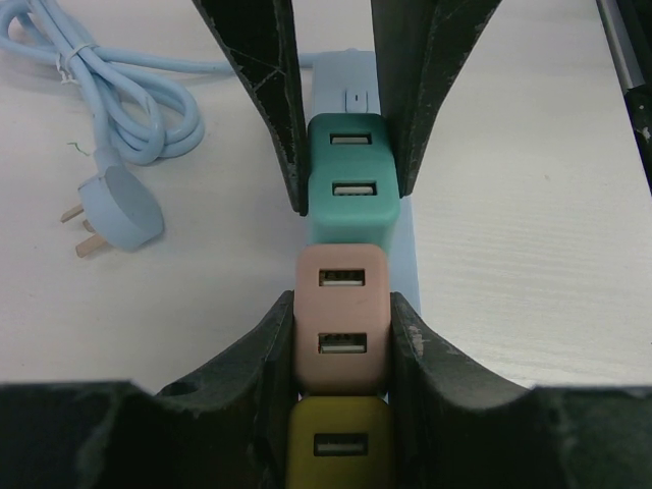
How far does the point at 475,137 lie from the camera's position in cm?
23.9

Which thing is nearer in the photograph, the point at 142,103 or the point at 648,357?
the point at 648,357

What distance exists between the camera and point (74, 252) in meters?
0.22

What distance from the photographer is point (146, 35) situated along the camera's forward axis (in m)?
0.30

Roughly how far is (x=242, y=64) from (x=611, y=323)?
183 millimetres

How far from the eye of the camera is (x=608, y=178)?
0.721 ft

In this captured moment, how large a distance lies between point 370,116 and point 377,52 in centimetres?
1.9

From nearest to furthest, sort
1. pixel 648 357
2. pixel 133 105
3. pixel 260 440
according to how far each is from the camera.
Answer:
pixel 260 440 → pixel 648 357 → pixel 133 105

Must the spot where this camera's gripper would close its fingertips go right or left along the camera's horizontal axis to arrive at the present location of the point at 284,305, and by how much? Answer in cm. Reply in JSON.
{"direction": "left", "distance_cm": 1.8}

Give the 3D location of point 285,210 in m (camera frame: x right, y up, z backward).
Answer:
(-0.020, 0.017, -0.223)

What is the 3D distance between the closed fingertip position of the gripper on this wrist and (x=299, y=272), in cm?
3.4

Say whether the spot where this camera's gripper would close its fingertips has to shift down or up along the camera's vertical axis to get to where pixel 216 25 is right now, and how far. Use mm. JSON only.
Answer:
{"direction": "up", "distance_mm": 61}

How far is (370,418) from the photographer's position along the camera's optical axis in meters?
0.10

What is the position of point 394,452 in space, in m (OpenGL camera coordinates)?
(0.016, -0.048, -0.100)

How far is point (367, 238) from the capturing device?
0.13 meters

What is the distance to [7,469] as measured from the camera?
3.2 centimetres

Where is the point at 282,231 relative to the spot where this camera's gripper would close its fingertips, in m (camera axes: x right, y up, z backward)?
(-0.028, 0.025, -0.068)

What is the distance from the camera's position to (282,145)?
11.4 centimetres

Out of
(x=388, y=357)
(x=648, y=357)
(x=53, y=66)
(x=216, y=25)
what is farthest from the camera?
(x=53, y=66)

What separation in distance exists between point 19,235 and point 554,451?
258 mm

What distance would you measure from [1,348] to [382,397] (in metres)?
0.18

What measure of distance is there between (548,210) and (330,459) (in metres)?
0.17

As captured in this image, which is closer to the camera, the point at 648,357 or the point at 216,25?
the point at 216,25

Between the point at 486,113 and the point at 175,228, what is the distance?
181mm

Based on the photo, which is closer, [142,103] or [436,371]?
[436,371]

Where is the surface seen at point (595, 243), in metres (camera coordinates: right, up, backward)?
(0.129, 0.000, -0.202)

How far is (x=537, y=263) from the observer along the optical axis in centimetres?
20.0
